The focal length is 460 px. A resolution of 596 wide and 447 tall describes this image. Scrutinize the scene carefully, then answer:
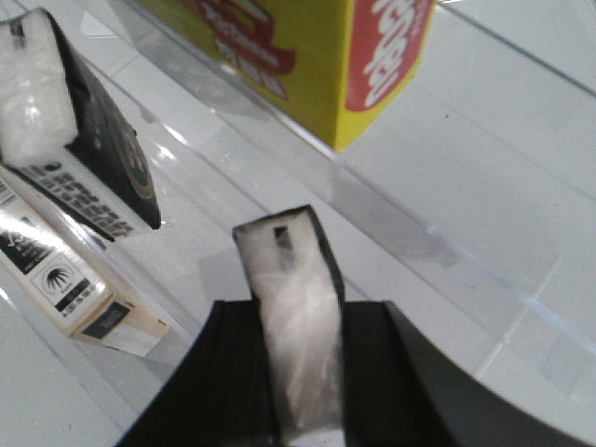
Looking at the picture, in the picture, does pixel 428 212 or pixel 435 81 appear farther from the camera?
pixel 435 81

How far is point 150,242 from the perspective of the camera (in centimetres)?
27.4

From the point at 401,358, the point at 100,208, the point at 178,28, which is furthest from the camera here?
the point at 100,208

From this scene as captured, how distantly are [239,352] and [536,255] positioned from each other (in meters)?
0.235

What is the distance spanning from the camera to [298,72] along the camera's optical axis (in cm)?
11.0

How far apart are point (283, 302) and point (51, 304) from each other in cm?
11.5

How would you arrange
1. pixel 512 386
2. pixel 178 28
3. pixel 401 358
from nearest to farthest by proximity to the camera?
pixel 401 358, pixel 178 28, pixel 512 386

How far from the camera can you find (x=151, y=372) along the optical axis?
24.8cm

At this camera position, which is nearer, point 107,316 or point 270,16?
point 270,16

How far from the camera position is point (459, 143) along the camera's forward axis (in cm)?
30.0

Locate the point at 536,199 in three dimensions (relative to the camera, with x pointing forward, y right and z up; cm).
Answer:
(28.6, 14.9, 0.8)

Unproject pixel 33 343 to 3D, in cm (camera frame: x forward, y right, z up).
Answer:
(25.5, -14.4, -7.2)

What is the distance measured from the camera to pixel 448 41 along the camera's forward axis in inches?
13.07

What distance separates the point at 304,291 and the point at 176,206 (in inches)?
7.64

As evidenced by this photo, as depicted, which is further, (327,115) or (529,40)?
(529,40)

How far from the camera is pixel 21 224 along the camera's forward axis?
7.34 inches

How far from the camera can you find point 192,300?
26.1 cm

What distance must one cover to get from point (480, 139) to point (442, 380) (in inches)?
9.99

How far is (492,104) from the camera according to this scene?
31.2 cm

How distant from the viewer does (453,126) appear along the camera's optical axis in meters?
0.305

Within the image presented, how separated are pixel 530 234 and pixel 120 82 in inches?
11.18

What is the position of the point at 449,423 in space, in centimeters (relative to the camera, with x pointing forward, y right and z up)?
(6.8, 2.3, -3.1)

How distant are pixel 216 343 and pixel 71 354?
0.194 metres
